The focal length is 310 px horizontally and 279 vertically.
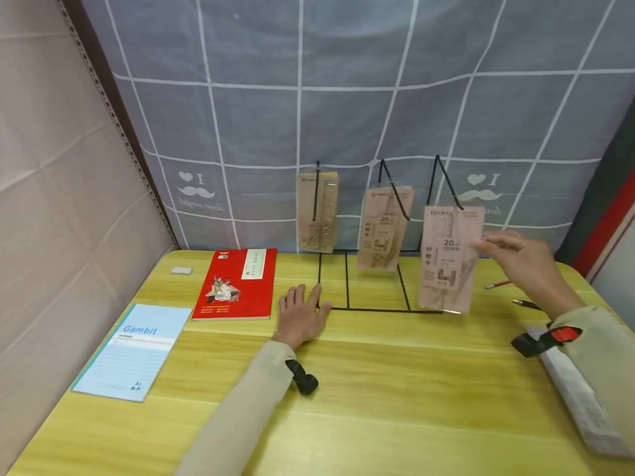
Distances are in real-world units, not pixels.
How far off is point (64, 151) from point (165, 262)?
14.86 inches

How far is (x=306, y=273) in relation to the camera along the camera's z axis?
734mm

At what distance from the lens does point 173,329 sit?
0.610m

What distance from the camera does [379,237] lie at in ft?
2.042

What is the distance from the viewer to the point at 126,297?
27.64 inches

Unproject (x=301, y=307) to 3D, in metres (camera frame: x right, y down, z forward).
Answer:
(-0.033, 0.156, 0.621)

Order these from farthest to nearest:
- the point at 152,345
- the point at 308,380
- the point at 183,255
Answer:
1. the point at 183,255
2. the point at 152,345
3. the point at 308,380

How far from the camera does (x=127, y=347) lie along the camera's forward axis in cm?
57.7

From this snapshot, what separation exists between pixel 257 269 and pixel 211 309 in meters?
0.151

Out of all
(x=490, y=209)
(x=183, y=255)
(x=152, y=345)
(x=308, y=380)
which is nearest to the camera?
(x=308, y=380)

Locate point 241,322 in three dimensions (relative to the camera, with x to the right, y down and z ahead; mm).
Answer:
(-156, 194, 627)

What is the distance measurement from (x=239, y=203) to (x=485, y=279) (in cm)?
58.1

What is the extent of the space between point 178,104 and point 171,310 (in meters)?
0.467

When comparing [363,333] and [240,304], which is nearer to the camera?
[363,333]

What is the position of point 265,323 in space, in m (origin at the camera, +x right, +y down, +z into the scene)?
(-0.106, 0.196, 0.629)

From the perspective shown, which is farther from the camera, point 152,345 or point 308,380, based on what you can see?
point 152,345

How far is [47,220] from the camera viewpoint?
46.7cm

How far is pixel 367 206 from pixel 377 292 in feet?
0.742

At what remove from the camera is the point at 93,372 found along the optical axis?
532 mm

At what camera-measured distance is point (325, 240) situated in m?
0.699

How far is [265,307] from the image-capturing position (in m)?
0.650

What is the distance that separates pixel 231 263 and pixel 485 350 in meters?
0.570
